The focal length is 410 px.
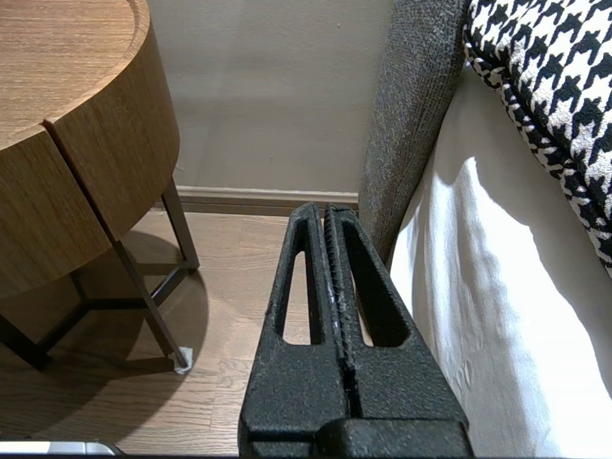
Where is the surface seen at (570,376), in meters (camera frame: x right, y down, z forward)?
(0.140, 0.078, 0.225)

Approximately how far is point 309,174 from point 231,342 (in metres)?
0.369

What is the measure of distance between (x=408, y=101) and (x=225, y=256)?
67.9 centimetres

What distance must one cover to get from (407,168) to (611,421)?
245 millimetres

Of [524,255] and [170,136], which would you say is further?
[170,136]

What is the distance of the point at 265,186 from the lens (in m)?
0.863

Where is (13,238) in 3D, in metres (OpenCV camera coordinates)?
(-0.233, 0.007, 0.306)

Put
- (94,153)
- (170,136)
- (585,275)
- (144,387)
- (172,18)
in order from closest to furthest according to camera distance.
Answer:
1. (585,275)
2. (94,153)
3. (170,136)
4. (172,18)
5. (144,387)

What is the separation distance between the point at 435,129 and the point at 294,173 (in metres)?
0.471

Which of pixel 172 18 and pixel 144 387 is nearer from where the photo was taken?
pixel 172 18

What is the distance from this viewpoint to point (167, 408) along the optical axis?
2.365 ft

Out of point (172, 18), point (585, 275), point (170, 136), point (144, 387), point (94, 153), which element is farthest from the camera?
point (144, 387)

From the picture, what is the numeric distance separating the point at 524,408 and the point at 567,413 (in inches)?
1.02

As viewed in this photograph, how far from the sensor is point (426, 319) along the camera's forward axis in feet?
1.239

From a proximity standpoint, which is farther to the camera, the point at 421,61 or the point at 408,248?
the point at 408,248

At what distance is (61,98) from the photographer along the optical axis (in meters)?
0.312

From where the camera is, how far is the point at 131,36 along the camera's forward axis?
39.5 cm

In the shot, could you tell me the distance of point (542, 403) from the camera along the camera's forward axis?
0.766 ft

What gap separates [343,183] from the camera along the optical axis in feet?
2.607

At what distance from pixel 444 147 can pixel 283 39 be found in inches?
13.96

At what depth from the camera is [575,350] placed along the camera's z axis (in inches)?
8.88

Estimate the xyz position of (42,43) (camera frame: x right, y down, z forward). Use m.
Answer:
(-0.262, -0.185, 0.383)

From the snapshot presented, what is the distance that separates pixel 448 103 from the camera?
34.2 cm
